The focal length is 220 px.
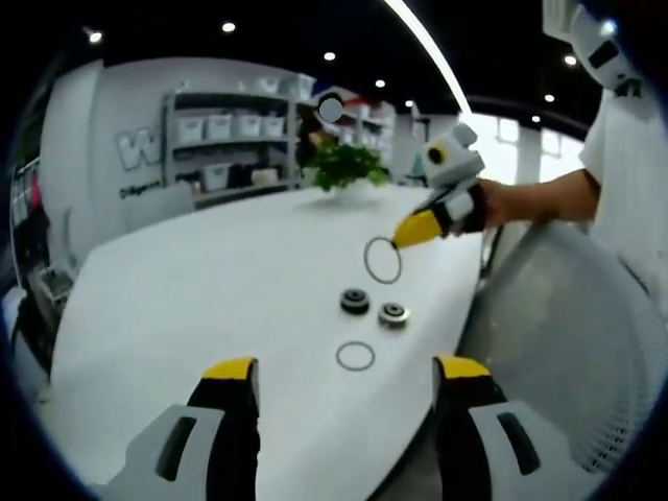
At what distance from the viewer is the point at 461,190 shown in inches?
8.25

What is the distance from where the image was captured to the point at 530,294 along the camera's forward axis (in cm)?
21.8

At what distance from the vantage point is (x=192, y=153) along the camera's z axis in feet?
6.472

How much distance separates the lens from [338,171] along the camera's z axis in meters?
0.888

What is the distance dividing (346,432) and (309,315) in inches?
6.94

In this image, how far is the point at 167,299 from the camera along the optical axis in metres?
0.309

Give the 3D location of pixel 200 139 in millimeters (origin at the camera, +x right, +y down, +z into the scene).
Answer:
(-1332, -1124, 1596)

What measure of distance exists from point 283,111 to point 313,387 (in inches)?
126.06

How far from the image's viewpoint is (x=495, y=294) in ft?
1.004

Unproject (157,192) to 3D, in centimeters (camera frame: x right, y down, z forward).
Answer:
(-100.6, -35.4, 87.3)

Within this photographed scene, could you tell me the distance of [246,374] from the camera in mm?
87

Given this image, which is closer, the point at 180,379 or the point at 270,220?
the point at 180,379

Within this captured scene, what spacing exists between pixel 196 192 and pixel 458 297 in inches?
91.31

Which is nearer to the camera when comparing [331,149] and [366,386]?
[366,386]

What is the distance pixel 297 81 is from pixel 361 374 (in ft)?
10.027

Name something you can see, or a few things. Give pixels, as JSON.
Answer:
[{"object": "held ring", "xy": [383, 260]}, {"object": "flat ring", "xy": [355, 356]}]

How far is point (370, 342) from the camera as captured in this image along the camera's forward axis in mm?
260

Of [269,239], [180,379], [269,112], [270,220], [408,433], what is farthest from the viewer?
[269,112]
